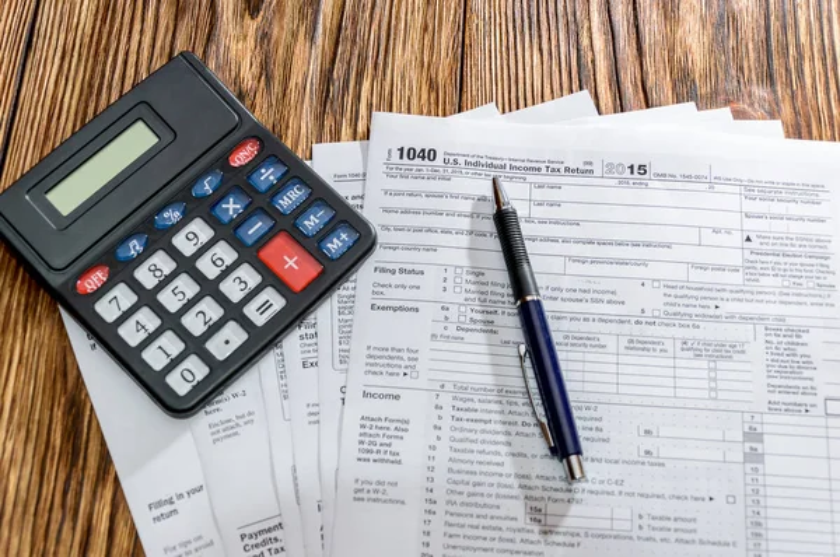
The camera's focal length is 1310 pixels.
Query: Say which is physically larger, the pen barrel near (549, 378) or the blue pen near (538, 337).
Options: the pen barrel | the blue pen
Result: the blue pen
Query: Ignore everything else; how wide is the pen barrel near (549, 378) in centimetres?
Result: 1.1 centimeters
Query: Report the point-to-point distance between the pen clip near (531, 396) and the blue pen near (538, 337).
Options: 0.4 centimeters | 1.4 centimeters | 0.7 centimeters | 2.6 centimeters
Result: 2.6 centimeters
